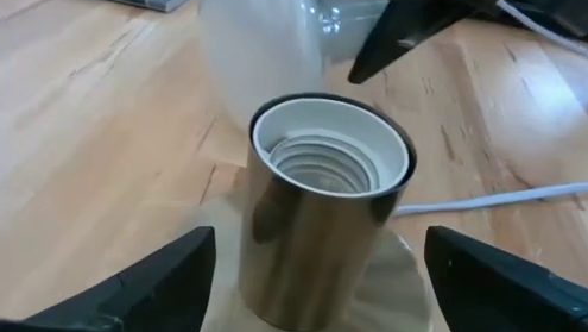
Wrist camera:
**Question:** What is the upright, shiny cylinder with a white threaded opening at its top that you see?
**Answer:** It looks like a lamp base with a screw-in bulb socket.

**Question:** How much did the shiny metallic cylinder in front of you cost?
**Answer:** I can't tell its price.

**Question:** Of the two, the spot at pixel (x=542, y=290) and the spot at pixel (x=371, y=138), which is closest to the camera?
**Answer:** spot at pixel (x=542, y=290)

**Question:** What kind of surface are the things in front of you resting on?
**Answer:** They are on a light brown wooden surface.

